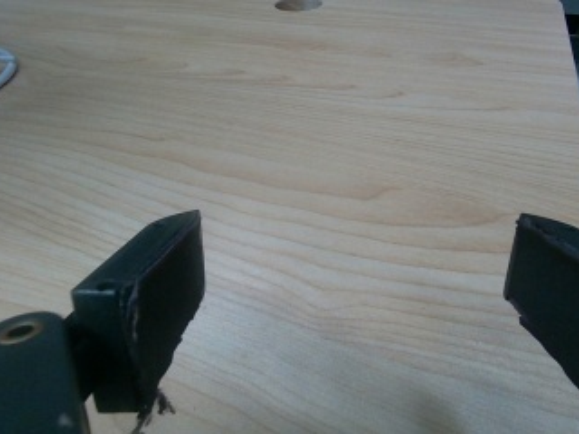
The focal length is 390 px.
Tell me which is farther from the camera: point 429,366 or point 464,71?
point 464,71

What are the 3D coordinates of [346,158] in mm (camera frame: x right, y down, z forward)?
(31, -31, 208)

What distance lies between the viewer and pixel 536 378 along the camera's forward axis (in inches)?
4.63

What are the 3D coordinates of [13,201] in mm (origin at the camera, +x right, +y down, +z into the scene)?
(-136, -8, 203)

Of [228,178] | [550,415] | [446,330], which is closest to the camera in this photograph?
[550,415]

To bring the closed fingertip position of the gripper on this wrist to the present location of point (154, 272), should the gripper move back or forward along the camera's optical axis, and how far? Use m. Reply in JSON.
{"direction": "back", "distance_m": 0.040}

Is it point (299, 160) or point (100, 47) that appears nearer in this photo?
point (299, 160)

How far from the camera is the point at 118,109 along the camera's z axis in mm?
265

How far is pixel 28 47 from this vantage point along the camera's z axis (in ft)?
1.18

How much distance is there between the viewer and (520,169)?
19.0cm

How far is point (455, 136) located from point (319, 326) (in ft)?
0.46

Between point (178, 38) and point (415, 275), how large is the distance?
1.009ft

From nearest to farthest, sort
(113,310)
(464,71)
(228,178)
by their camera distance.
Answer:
(113,310), (228,178), (464,71)

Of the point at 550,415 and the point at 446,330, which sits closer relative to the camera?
the point at 550,415

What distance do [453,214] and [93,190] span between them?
0.575 ft

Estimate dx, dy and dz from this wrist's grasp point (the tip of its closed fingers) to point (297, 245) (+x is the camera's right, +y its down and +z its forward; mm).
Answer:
(-13, 5, 56)

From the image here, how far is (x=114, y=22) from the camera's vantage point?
15.71 inches

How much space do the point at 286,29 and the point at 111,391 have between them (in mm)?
348

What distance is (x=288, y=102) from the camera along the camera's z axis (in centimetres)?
25.7

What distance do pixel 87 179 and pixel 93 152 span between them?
0.03 m

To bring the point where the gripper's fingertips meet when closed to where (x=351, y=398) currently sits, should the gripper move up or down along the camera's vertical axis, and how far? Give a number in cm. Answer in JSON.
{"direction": "down", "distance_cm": 5.0}

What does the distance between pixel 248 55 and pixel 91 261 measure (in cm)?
21.4

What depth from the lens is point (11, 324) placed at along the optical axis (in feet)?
0.20

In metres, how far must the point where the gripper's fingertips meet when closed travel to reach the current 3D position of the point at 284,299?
0.05

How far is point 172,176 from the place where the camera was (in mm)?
208

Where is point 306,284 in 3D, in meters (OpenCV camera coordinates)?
(0.007, 0.026, 0.152)

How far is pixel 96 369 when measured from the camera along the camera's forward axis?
0.07 m
